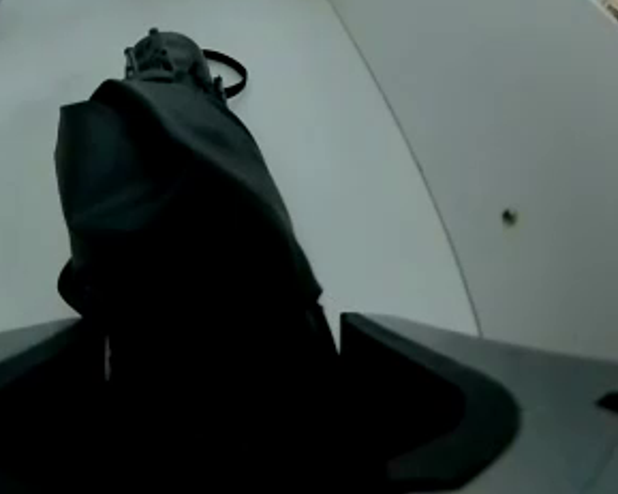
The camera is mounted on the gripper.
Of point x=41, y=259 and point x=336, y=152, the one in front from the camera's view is point x=41, y=259.
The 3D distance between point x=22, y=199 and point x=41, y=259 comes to 0.03 m.
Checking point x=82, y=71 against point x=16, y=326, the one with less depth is point x=16, y=326.
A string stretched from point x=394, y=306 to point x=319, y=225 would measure 0.05 m.
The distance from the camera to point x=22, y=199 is 0.11 m.
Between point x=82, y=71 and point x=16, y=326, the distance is 0.14 m.
